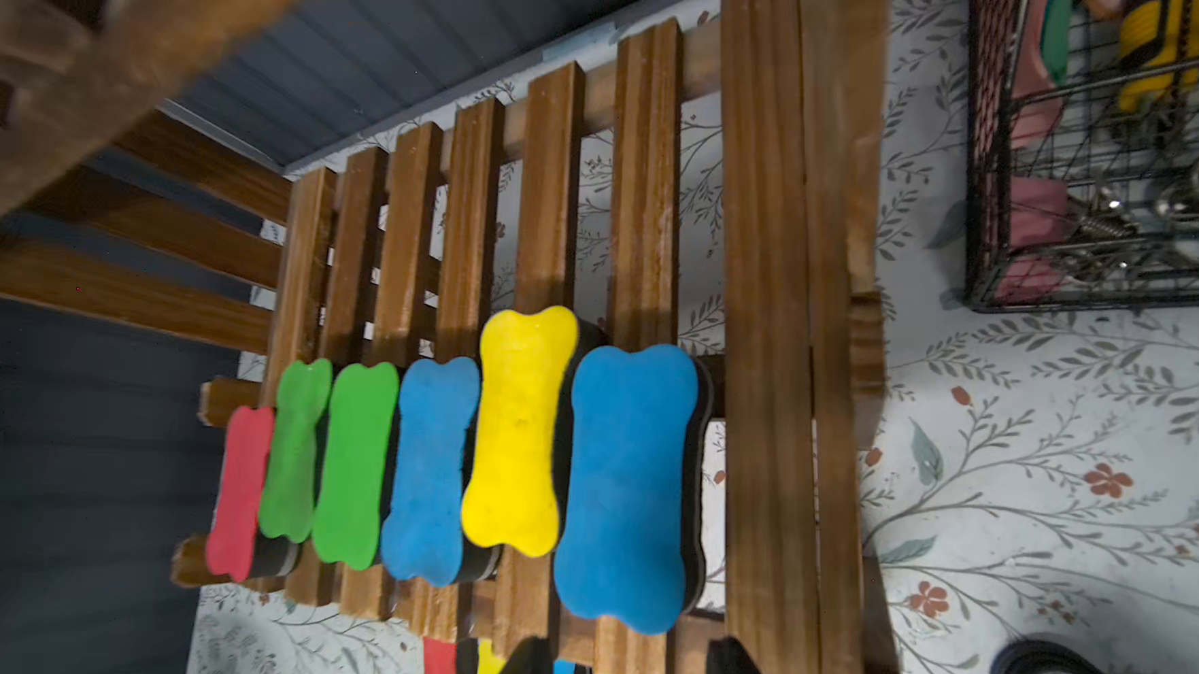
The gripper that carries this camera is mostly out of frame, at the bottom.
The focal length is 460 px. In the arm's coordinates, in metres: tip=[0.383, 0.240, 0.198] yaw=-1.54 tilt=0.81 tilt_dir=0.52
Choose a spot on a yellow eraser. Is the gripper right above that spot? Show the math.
Yellow eraser: pixel (528, 344)
Where the gripper would land: (671, 638)
Gap right in the image ≈ -0.046 m
Gap up in the image ≈ 0.076 m
Image right, in the arm's axes = (cos(yaw), sin(yaw)) = (cos(-1.54), sin(-1.54)) = (0.031, -1.000)
Image up, in the arm's axes = (-sin(yaw), cos(yaw)) = (1.000, 0.031)
Move = gap right * image right + gap up * image up = -0.046 * (0.031, -1.000) + 0.076 * (1.000, 0.031) = (0.075, 0.048) m
New position = tip + move = (0.383, 0.240) + (0.075, 0.048) = (0.458, 0.288) m
Length of the move = sqrt(0.075^2 + 0.048^2) = 0.089 m
Lined up (within 0.02 m)? 0.089 >= 0.02, so no
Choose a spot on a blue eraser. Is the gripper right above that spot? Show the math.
Blue eraser: pixel (442, 389)
Where the gripper would land: (671, 638)
Gap right in the image ≈ -0.083 m
Gap up in the image ≈ 0.067 m
Image right, in the arm's axes = (cos(yaw), sin(yaw)) = (cos(-1.54), sin(-1.54)) = (0.031, -1.000)
Image up, in the arm's axes = (-sin(yaw), cos(yaw)) = (1.000, 0.031)
Move = gap right * image right + gap up * image up = -0.083 * (0.031, -1.000) + 0.067 * (1.000, 0.031) = (0.064, 0.085) m
New position = tip + move = (0.383, 0.240) + (0.064, 0.085) = (0.447, 0.325) m
Length of the move = sqrt(0.064^2 + 0.085^2) = 0.106 m
Lined up (within 0.02 m)? 0.106 >= 0.02, so no
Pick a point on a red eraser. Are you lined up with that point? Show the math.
Red eraser: pixel (228, 551)
Where the gripper would land: (671, 638)
Gap right in the image ≈ -0.207 m
Gap up in the image ≈ 0.010 m
Image right, in the arm's axes = (cos(yaw), sin(yaw)) = (cos(-1.54), sin(-1.54)) = (0.031, -1.000)
Image up, in the arm's axes = (-sin(yaw), cos(yaw)) = (1.000, 0.031)
Move = gap right * image right + gap up * image up = -0.207 * (0.031, -1.000) + 0.010 * (1.000, 0.031) = (0.004, 0.207) m
New position = tip + move = (0.383, 0.240) + (0.004, 0.207) = (0.387, 0.447) m
Length of the move = sqrt(0.004^2 + 0.207^2) = 0.207 m
Lined up (within 0.02 m)? 0.207 >= 0.02, so no
